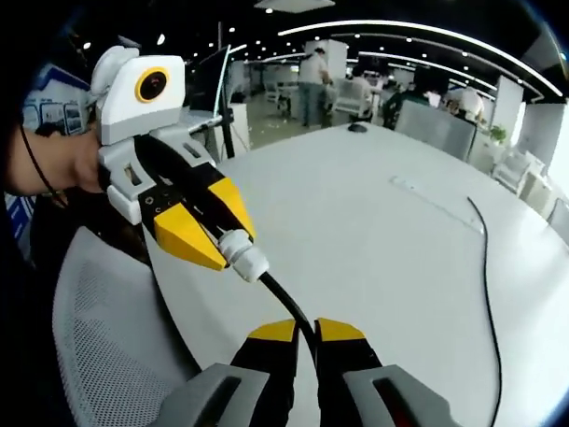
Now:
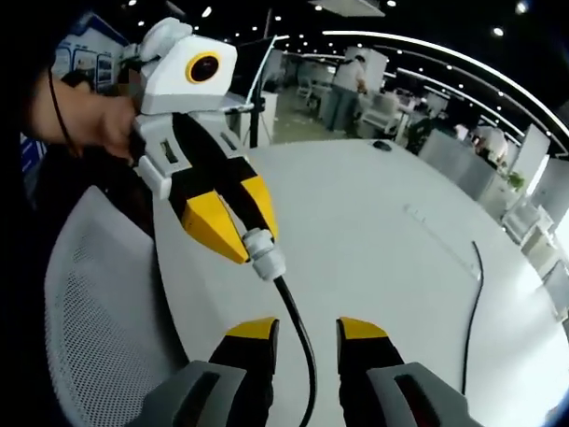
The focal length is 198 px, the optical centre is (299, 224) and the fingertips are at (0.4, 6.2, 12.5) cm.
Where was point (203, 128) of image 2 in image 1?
[165, 143]
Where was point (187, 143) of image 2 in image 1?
[150, 162]
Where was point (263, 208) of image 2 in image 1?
[235, 209]
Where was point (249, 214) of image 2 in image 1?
[220, 217]
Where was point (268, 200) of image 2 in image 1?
[240, 200]
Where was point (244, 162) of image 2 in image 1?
[211, 167]
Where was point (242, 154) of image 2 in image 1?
[207, 160]
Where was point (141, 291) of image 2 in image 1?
[148, 320]
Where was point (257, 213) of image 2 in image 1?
[229, 215]
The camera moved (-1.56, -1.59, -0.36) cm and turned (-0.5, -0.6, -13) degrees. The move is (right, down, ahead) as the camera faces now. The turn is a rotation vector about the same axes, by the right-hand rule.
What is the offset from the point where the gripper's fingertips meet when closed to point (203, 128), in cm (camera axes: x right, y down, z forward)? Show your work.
Match in image 1: (165, 143)
Lens distortion: too large to triangulate
Estimated depth ≈ 13.5 cm
Right of the camera ≈ -7.9 cm
Down from the camera ≈ -7.9 cm
From the fingertips = (right, down, depth) - fingertips = (-7.9, -7.9, 13.5) - (0.4, 6.2, 12.5) = (-8.3, -14.1, 1.0) cm
Between the fingers? no
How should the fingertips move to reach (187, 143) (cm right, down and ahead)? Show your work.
Match in image 1: (150, 162)
Lens distortion: too large to triangulate
Estimated depth ≈ 13.7 cm
Right of the camera ≈ -9.4 cm
Down from the camera ≈ -6.8 cm
From the fingertips = (right, down, depth) - fingertips = (-9.4, -6.8, 13.7) - (0.4, 6.2, 12.5) = (-9.8, -13.0, 1.2) cm
Between the fingers? no
